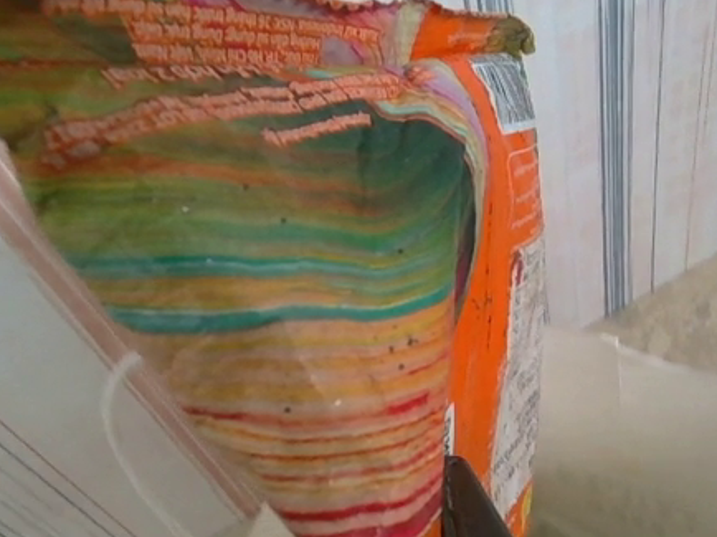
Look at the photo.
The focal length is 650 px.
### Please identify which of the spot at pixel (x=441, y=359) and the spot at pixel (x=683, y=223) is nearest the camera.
The spot at pixel (x=441, y=359)

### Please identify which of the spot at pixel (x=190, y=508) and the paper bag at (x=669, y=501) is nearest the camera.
The paper bag at (x=669, y=501)

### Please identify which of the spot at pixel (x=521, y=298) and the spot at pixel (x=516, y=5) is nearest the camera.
The spot at pixel (x=521, y=298)

